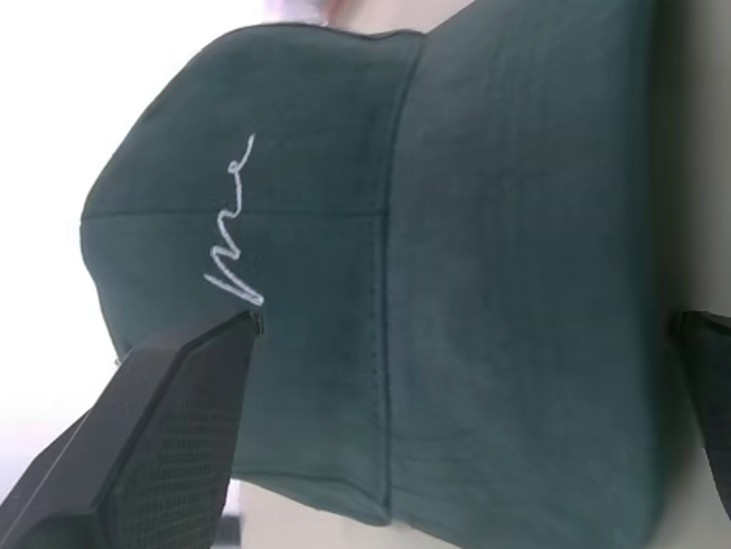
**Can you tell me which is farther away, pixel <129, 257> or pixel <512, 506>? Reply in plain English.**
The farther one is pixel <129, 257>.

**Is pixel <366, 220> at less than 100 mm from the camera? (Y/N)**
N

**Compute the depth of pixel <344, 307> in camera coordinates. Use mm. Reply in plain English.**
167 mm.

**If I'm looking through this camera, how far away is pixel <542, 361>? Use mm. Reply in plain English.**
Looks like 109 mm.

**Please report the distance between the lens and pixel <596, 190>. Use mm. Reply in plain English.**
I'd estimate 99 mm.

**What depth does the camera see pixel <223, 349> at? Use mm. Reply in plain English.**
About 87 mm from the camera.

